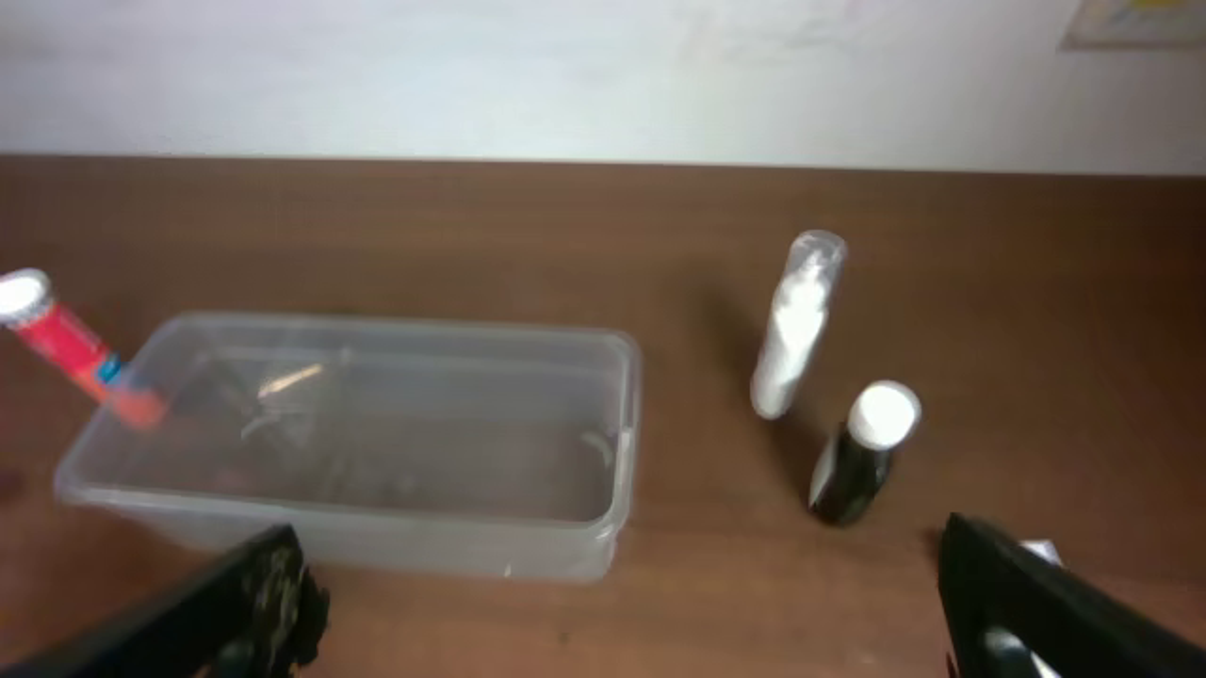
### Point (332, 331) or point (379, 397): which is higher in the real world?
point (332, 331)

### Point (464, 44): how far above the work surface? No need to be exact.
around 13 centimetres

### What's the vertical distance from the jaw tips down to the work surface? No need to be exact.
around 30 centimetres

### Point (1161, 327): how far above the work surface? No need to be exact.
around 0 centimetres

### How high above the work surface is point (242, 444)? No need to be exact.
around 0 centimetres

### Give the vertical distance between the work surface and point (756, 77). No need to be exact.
around 10 centimetres

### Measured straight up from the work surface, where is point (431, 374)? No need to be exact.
around 5 centimetres

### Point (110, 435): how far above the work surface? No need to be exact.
around 9 centimetres

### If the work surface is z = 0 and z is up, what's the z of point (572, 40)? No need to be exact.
around 13 centimetres

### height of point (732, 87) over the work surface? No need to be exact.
around 9 centimetres

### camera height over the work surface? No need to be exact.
around 39 centimetres

